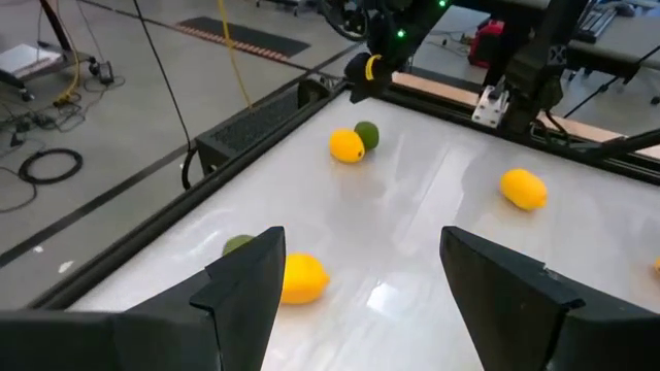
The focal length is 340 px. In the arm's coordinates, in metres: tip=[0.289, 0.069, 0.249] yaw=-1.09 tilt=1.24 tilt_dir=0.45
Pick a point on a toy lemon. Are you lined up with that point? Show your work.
Toy lemon: at (305, 277)
Going straight down, the gripper lands: below the image
Error right in the image ≈ -0.021 m
Error up in the image ≈ 0.139 m
Image right, in the arm's axes = (cos(yaw), sin(yaw)) = (cos(-1.09), sin(-1.09)) = (0.462, -0.887)
Image up, in the arm's axes = (-sin(yaw), cos(yaw)) = (0.887, 0.462)
Move = error right * image right + error up * image up = -0.021 * (0.462, -0.887) + 0.139 * (0.887, 0.462) = (0.114, 0.083) m
Goal = tip + move = (0.289, 0.069) + (0.114, 0.083) = (0.403, 0.152) m
Distance to move = sqrt(0.114^2 + 0.083^2) = 0.141 m
Lined up (within 0.02 m)? 0.141 >= 0.02, so no
